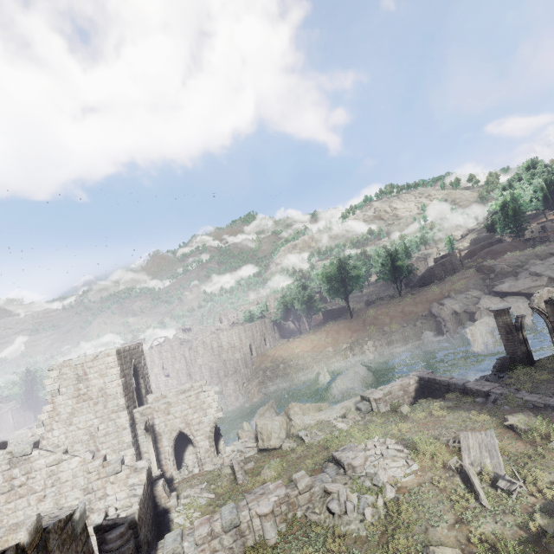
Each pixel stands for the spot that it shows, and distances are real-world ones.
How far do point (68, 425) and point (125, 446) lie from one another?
3912 mm

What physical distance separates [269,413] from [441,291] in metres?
37.3

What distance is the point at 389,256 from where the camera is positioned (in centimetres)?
5566

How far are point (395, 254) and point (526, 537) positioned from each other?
4976 cm

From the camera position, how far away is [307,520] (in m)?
11.9

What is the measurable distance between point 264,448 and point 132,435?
9.10 m

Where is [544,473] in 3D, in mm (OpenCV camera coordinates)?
(10093, 7410, 10469)

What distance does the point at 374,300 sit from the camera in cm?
6494

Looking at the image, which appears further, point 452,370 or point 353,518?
point 452,370

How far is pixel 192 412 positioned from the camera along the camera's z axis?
20.5 m

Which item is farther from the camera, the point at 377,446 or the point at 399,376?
the point at 399,376

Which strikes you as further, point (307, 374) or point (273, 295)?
point (273, 295)

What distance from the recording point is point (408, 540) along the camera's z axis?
9.41 meters

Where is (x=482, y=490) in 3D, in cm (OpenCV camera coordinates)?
(778, 808, 1048)

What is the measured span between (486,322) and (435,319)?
8.43 metres

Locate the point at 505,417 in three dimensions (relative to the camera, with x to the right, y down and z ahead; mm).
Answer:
(11314, 6951, 13688)

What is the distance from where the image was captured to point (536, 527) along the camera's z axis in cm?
869

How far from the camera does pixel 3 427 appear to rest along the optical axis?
67.5m

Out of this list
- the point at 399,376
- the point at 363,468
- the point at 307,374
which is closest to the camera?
the point at 363,468

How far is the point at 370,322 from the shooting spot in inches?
1965

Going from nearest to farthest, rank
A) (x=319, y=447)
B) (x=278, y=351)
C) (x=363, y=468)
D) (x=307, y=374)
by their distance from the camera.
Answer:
(x=363, y=468)
(x=319, y=447)
(x=307, y=374)
(x=278, y=351)

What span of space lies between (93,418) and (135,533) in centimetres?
1093

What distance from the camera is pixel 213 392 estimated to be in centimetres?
2091
